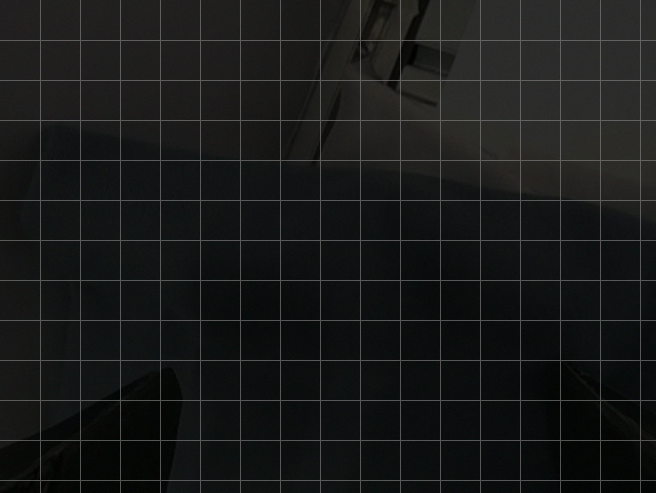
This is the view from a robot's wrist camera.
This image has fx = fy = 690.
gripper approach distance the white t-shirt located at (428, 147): 8.2 centimeters
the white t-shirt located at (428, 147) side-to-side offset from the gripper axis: Right: 2.0 centimeters
